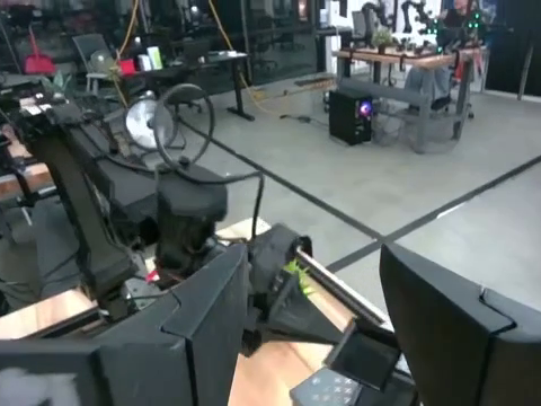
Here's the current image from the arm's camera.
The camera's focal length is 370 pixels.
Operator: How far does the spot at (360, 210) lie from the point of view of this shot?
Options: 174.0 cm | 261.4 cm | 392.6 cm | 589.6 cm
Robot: 261.4 cm
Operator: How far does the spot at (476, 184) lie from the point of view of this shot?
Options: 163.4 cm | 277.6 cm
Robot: 277.6 cm
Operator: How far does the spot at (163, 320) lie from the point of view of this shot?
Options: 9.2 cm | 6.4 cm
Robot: 6.4 cm
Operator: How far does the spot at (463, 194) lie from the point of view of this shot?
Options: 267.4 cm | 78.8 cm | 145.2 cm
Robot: 267.4 cm
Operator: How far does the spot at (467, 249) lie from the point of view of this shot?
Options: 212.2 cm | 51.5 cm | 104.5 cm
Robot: 212.2 cm
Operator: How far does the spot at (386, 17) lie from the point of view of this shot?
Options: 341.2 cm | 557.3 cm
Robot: 341.2 cm
